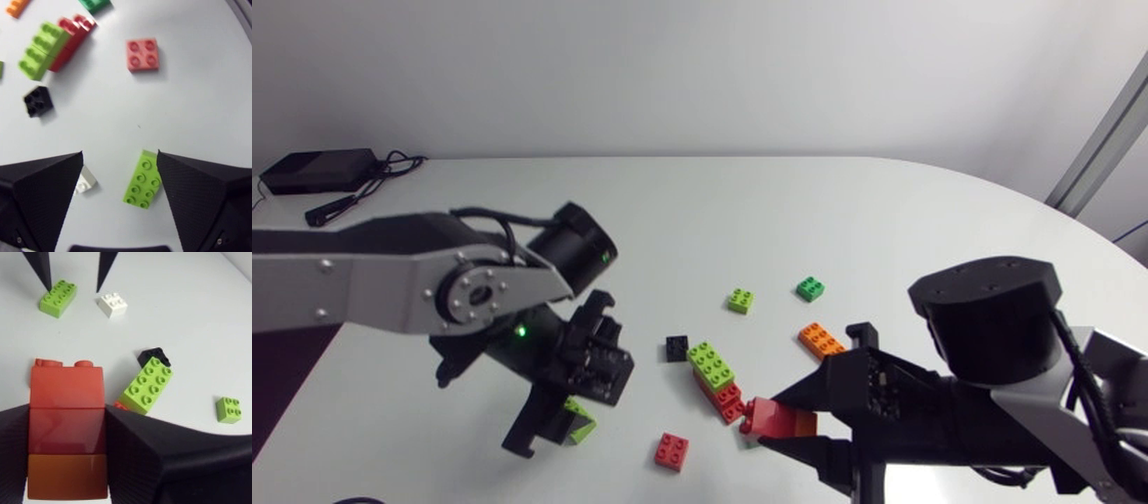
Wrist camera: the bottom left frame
distance from camera to pixel <159, 372>? (Unit: centimetres)
Answer:
About 25.4 centimetres
Where along the depth axis is the lime brick located at <57, 297>, counting from the camera? (Unit: centimetres)
Answer:
About 30.4 centimetres
camera to pixel <204, 392> distance pls
(Unit: centimetres)
Answer:
About 32.8 centimetres
Along the viewing direction, how far away is the white brick located at <112, 304>? (Unit: centimetres)
Answer:
About 32.9 centimetres
What's the distance from my viewpoint to pixel <159, 298>? (Unit: centimetres)
Answer:
About 41.7 centimetres
Give me the range from the camera to pixel <95, 455>. (Unit: centimetres)
Answer:
About 9.3 centimetres
Estimate the distance between the camera and pixel <51, 400>. (Unit: centimetres)
Answer:
About 9.6 centimetres
